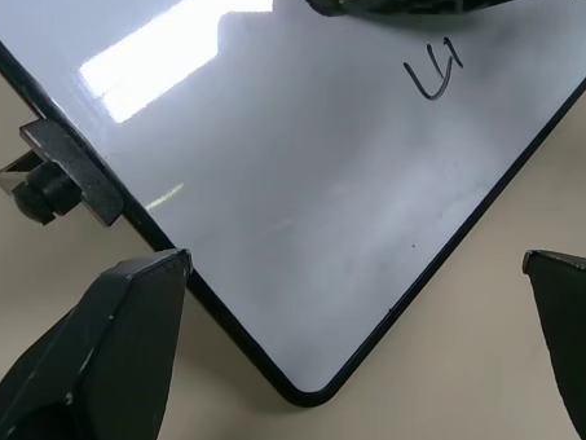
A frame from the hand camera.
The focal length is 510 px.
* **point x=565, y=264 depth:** 8.8 centimeters
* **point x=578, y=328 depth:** 8.3 centimeters
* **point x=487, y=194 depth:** 17.1 centimeters
